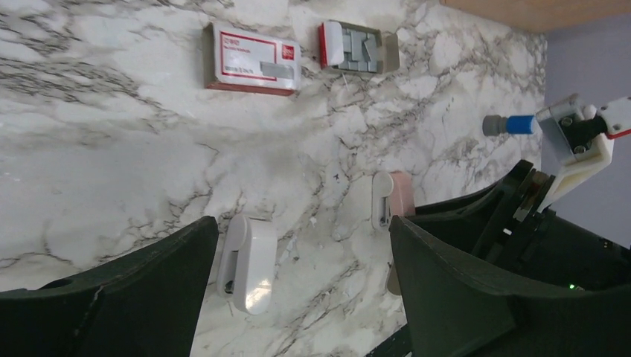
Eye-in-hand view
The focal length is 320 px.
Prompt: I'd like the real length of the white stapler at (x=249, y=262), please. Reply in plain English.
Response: It's 2.4in long.

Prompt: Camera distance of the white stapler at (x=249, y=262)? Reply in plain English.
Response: Somewhere near 8.4in.

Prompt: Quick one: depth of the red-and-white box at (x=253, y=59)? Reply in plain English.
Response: The depth is 8.7in.

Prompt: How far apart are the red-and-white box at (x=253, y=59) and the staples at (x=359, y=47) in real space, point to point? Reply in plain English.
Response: Around 4.4in, point to point.

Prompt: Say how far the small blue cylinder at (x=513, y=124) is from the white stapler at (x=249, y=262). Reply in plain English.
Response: About 16.8in apart.

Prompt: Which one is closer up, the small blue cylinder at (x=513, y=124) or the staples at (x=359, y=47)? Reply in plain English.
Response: It looks like the staples is nearer.

